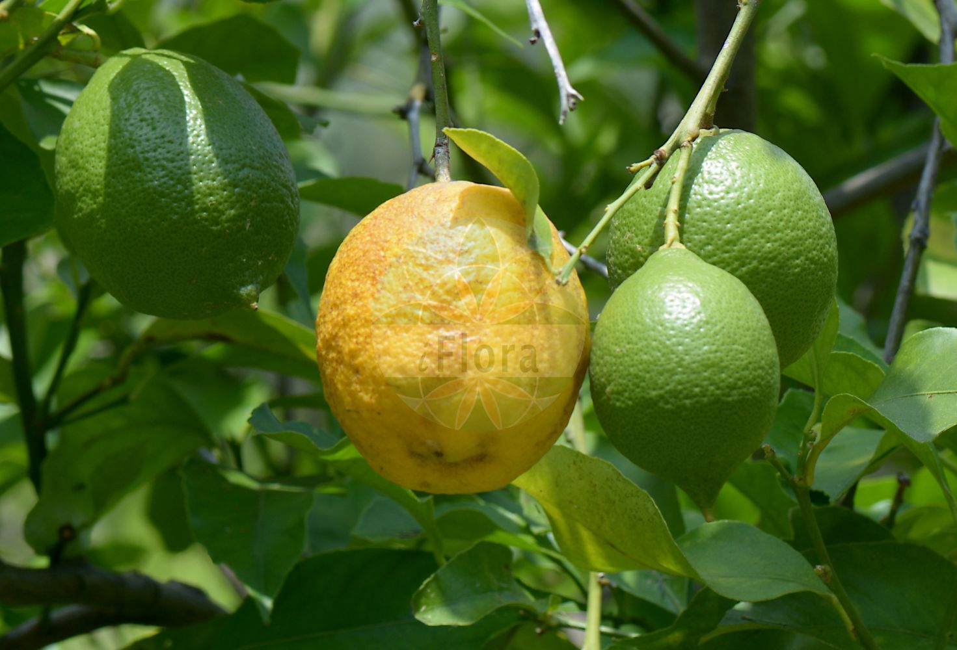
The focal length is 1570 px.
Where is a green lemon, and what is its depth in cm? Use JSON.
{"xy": [174, 186], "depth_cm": 41.9}
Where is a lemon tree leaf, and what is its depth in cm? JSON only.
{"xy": [347, 465], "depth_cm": 48.5}
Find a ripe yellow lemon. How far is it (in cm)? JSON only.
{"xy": [451, 339], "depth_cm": 39.2}
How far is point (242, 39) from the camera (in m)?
0.60
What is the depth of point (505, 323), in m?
0.39
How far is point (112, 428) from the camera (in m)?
0.63
